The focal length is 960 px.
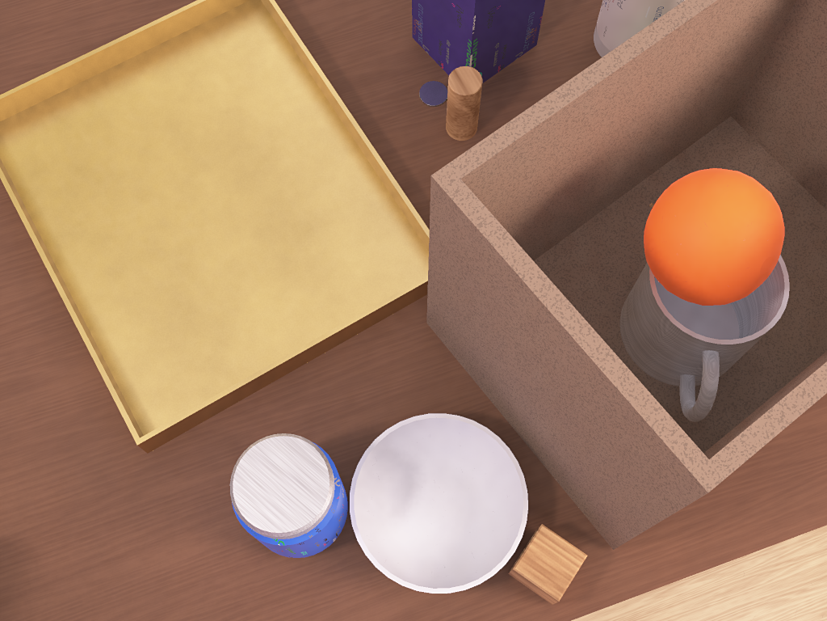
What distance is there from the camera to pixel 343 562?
2.069ft

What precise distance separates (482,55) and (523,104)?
56 mm

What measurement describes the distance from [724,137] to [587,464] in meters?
0.314

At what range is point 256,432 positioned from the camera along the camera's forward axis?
2.169 ft

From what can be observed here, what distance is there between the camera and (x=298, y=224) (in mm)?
712

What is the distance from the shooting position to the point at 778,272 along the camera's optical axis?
60.4cm

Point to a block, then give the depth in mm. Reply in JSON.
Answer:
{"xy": [547, 564], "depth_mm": 597}

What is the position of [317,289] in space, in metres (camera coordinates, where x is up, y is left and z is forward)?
(0.015, 0.069, 0.694)

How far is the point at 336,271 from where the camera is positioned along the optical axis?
2.294ft

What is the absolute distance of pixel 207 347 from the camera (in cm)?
67.9

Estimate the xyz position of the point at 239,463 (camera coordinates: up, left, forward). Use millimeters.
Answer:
(-89, 101, 558)

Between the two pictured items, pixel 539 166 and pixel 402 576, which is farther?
pixel 402 576

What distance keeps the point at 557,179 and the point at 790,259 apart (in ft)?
0.734

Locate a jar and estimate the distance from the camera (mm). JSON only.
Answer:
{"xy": [289, 495], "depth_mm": 552}

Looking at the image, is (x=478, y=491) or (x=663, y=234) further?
(x=478, y=491)

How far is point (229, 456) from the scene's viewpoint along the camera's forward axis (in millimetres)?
655

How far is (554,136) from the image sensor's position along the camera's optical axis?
1.709ft

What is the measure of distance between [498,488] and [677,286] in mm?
180

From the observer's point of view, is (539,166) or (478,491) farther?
(478,491)
